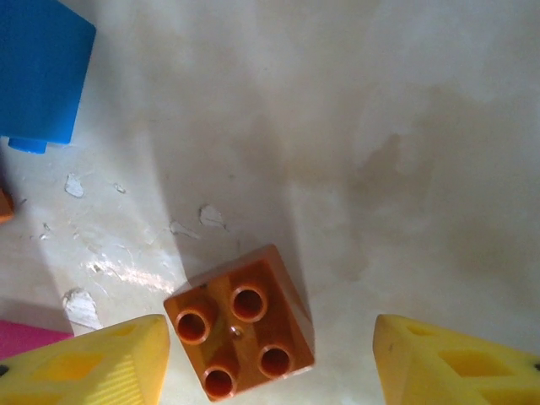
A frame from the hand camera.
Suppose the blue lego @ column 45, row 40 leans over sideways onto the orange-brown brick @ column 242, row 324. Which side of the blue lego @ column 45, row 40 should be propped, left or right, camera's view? right
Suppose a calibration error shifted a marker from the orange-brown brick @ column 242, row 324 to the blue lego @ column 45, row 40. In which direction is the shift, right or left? left
